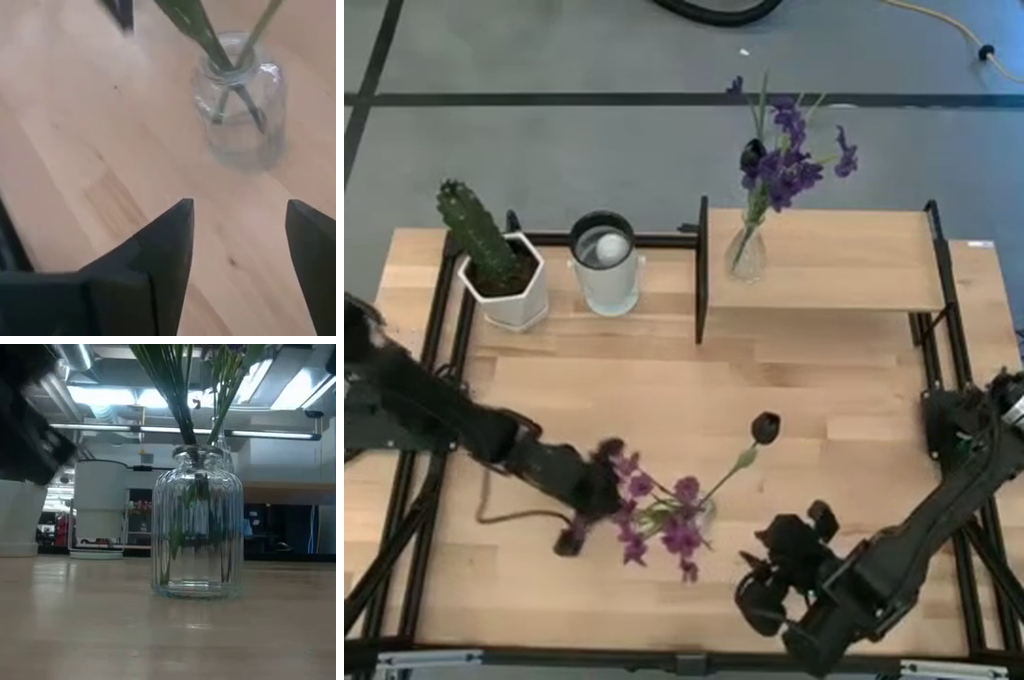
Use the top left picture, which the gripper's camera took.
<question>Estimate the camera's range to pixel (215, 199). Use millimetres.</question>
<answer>231 mm</answer>
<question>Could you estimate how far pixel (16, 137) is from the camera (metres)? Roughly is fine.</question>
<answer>0.32 m</answer>
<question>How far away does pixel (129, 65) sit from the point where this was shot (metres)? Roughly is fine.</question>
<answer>0.32 m</answer>
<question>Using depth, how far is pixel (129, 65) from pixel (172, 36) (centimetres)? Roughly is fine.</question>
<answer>6 cm</answer>
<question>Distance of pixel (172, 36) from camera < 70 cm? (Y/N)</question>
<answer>Y</answer>
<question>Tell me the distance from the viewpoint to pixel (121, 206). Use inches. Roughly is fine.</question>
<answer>10 in</answer>
